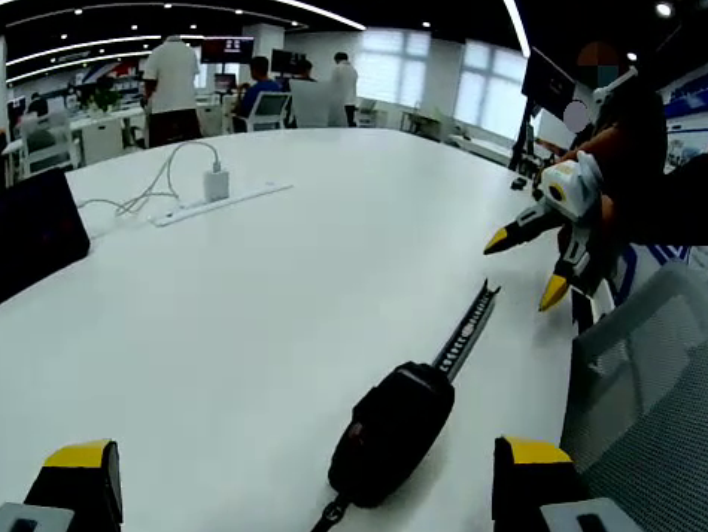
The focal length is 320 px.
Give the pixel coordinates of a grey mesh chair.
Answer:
(669, 406)

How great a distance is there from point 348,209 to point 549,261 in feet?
1.358

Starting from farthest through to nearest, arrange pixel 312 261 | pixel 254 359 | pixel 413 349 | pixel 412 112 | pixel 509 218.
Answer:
pixel 412 112
pixel 509 218
pixel 312 261
pixel 413 349
pixel 254 359

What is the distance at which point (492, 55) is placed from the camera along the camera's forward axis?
13.596 ft

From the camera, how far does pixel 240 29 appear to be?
4.876 metres

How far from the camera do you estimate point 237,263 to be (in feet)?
1.189

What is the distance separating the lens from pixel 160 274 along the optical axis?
0.315 meters

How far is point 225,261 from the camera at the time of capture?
360 millimetres

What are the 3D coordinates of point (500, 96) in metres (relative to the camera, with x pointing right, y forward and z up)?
(2.503, 4.358, 2.864)

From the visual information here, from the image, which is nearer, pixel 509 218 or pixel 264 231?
pixel 264 231

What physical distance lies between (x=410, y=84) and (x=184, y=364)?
607.1cm

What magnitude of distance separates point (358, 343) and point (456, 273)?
0.211 meters

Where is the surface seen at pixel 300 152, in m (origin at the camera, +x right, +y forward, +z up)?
(-0.151, 0.876, 0.333)

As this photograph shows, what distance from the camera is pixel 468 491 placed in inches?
6.97

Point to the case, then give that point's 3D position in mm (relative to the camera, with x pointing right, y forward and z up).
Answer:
(394, 426), at (22, 146, -81)

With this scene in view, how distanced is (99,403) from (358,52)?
6.726 metres

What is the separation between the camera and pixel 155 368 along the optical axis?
0.215m

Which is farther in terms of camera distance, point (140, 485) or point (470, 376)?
point (470, 376)

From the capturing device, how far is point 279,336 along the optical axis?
0.910 ft
